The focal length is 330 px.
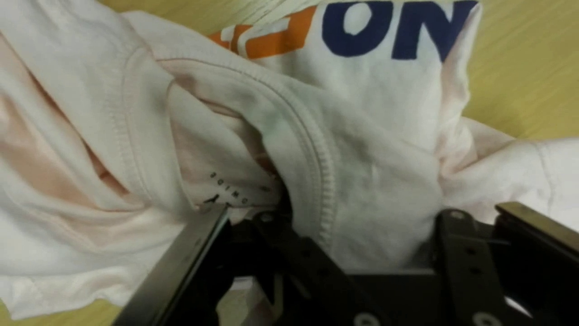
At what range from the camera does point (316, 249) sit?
9.8 centimetres

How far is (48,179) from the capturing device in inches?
5.46

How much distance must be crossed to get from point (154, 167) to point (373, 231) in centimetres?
9.1

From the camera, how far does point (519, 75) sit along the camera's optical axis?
18.3 cm

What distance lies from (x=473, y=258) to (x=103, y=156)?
137mm

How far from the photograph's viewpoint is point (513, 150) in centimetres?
15.2

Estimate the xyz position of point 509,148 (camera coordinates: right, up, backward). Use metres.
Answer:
(0.101, 0.007, -0.154)

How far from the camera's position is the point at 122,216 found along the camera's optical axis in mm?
144

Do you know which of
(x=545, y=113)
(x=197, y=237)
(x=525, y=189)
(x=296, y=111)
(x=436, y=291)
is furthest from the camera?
(x=545, y=113)

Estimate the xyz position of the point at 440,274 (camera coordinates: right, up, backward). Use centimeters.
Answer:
(4.3, -3.2, -9.6)

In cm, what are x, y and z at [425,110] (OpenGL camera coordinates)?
(5.5, 2.2, -13.4)

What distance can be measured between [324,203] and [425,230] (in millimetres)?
39

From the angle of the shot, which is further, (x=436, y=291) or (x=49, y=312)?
(x=49, y=312)

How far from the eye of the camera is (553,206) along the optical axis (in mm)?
153

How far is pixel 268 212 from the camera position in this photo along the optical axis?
0.421 ft

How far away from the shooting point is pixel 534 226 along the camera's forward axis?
0.115 m

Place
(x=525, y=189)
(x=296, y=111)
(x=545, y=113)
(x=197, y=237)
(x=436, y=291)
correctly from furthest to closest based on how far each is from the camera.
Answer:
(x=545, y=113) → (x=525, y=189) → (x=296, y=111) → (x=197, y=237) → (x=436, y=291)

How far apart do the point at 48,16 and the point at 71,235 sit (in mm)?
90

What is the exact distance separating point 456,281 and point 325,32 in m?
0.106

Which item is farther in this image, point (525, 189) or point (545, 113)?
point (545, 113)

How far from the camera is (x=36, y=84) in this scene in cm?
13.6

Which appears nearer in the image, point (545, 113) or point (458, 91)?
point (458, 91)

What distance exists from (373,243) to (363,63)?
2.87 inches
